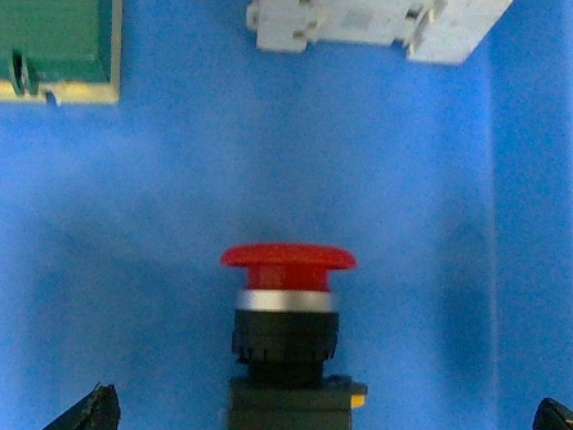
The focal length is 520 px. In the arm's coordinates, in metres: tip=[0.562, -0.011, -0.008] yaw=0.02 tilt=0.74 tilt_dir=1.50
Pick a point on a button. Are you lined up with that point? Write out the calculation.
Button: at (286, 401)
Where the gripper would land if lowered vertically: (296, 393)
Error right in the image ≈ -0.002 m
Error up in the image ≈ -0.002 m
Image right, in the arm's axes = (cos(yaw), sin(yaw)) = (cos(0.02), sin(0.02)) = (1.000, 0.020)
Image up, in the arm's axes = (-sin(yaw), cos(yaw)) = (-0.020, 1.000)
Move = error right × image right + error up × image up = -0.002 × (1.000, 0.020) + (-0.002) × (-0.020, 1.000) = (-0.002, -0.002) m
Goal = tip + move = (0.562, -0.011) + (-0.002, -0.002) = (0.560, -0.013) m
Distance to move = √((-0.002)² + (-0.002)²) = 0.003 m
Lined up (within 0.02 m)? 0.003 < 0.02, so yes
